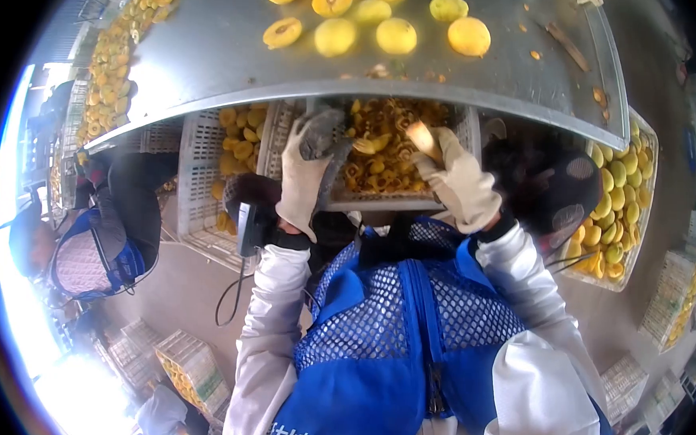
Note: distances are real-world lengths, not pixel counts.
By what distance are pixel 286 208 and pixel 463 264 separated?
21.0 cm

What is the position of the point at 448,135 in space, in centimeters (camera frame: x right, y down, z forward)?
(11.7, -9.7, 26.0)

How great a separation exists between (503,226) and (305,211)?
0.792 feet

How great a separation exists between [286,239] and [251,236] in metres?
0.045

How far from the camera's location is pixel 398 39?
293 millimetres

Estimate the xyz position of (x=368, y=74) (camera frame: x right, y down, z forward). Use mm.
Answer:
(27, -217, 326)

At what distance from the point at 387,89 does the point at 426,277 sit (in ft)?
0.770

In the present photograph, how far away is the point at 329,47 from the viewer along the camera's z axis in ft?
1.068

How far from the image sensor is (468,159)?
255 millimetres

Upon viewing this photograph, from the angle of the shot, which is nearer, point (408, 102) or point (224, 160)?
point (408, 102)

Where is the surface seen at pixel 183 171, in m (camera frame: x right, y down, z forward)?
(-0.539, -0.148, 0.653)

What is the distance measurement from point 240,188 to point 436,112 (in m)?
0.564

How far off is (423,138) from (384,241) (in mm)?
150

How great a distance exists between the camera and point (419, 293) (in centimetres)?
20.3

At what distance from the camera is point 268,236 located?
286 millimetres

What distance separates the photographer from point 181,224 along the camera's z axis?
68.7 cm

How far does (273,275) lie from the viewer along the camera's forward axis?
294mm

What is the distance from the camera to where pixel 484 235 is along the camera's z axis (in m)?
0.265

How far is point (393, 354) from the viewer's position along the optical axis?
0.179m
